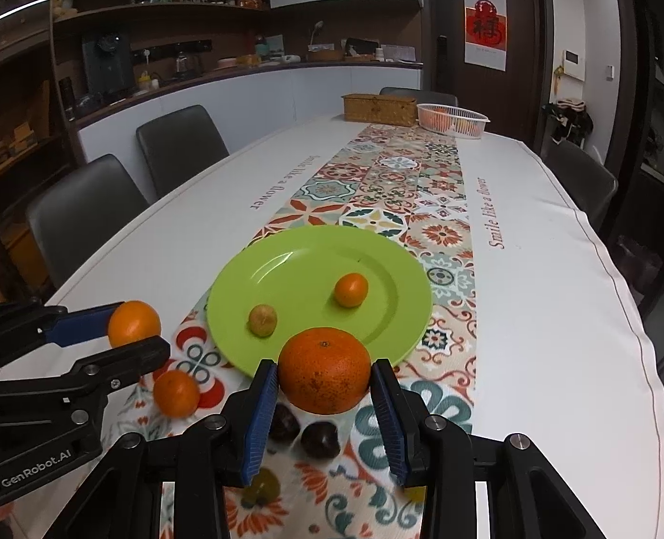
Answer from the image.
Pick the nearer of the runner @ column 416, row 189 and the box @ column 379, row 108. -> the runner
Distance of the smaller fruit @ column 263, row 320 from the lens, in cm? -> around 24.7 centimeters
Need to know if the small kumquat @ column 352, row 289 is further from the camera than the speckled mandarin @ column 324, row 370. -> yes
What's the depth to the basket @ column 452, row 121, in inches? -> around 31.7 inches
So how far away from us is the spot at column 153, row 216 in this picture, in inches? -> around 19.1 inches
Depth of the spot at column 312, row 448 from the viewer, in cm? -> around 17.0 centimeters
